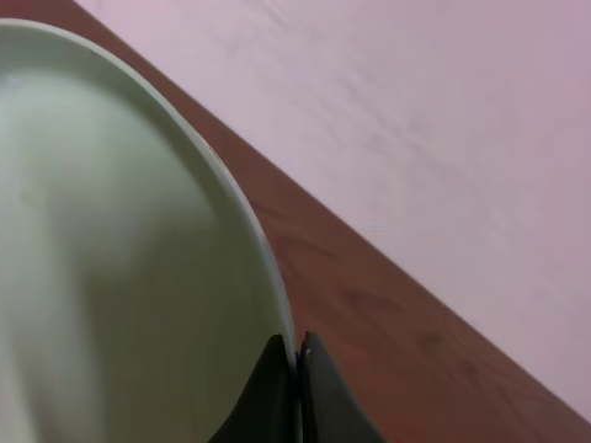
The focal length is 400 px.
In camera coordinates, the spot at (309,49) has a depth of 15.7 in.
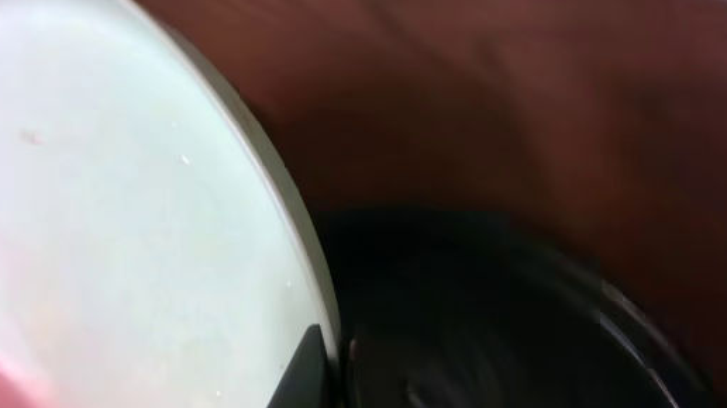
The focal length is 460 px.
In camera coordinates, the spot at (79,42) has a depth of 3.6 in.
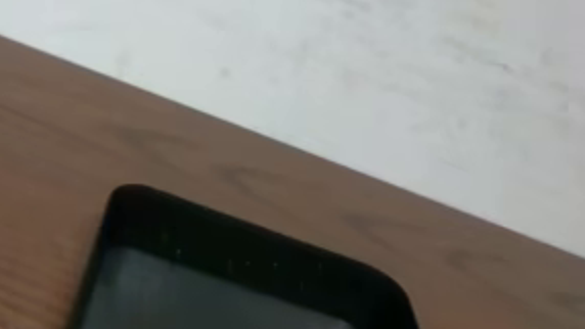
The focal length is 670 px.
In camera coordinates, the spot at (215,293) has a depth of 15.5 in.
